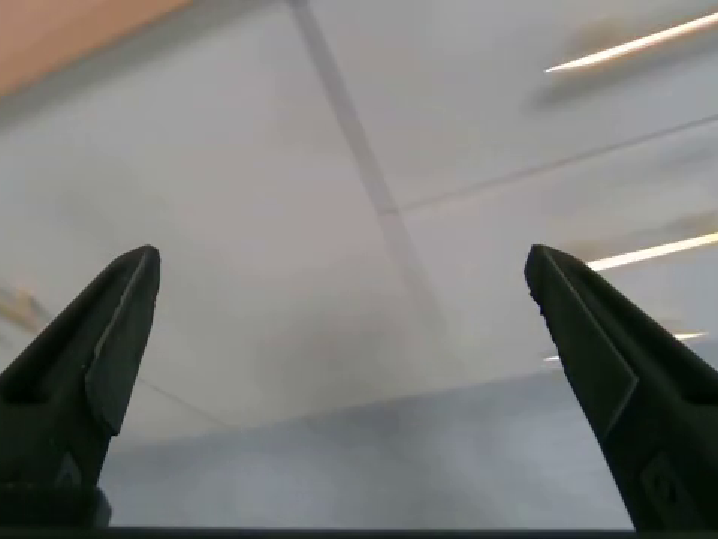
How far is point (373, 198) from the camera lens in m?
0.36

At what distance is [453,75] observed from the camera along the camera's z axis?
0.939ft

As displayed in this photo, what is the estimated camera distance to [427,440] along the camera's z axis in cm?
84.0

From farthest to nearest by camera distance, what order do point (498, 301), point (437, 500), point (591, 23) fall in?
1. point (437, 500)
2. point (498, 301)
3. point (591, 23)

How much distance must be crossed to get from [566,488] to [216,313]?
1.943 feet

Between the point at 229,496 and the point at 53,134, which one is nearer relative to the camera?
the point at 53,134

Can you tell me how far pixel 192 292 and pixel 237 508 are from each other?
632 mm

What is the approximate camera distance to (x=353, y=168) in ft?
1.09

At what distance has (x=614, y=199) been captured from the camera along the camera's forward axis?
1.274ft

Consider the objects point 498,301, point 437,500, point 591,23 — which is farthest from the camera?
point 437,500

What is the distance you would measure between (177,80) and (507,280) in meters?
0.33

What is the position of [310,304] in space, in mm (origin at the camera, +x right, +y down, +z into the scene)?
(-46, 33, 459)

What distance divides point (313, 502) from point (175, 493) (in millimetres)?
303

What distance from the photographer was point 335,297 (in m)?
0.45

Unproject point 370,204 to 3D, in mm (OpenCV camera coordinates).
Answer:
(7, -47, 361)

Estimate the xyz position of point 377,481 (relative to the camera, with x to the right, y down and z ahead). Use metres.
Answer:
(0.030, 0.358, 0.831)

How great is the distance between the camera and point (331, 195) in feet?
1.14

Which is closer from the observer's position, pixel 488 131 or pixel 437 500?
pixel 488 131

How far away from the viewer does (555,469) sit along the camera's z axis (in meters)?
0.76

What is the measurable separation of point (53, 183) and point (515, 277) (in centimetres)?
38.2

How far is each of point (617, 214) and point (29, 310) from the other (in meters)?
0.51

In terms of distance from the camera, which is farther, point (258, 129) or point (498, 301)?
point (498, 301)

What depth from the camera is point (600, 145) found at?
34.4 centimetres
